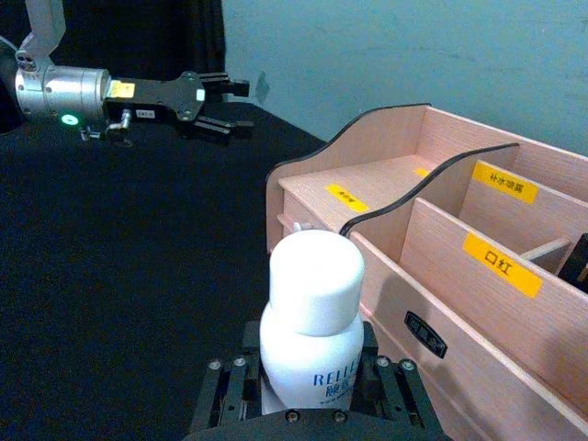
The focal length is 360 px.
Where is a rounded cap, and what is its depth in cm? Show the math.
Pixel: (315, 264)
Edge pixels: (315, 335), (317, 230)
Span in pixels = sqrt((317 - 315)^2 + (335 - 230)^2) = 105 px
True span ≈ 3.8 cm
Depth = focal length * true span / span in pixels = 360 * 3.8 / 105 = 13.0 cm
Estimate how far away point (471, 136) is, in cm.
33.6
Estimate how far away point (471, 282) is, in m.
0.236
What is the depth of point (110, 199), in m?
0.452
